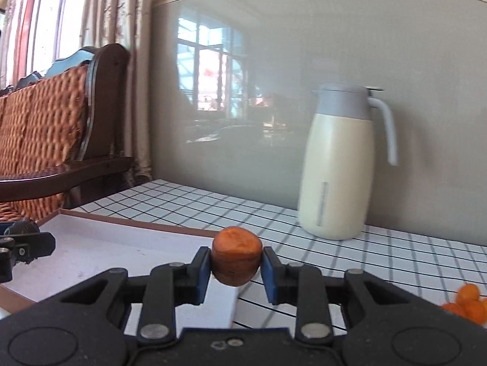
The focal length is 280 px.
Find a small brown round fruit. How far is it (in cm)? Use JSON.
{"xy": [235, 257], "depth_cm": 13.0}
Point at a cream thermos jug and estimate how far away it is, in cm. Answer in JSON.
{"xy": [339, 162], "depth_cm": 42.9}
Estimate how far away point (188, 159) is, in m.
0.757
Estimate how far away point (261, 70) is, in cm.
60.1
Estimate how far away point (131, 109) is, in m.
0.748
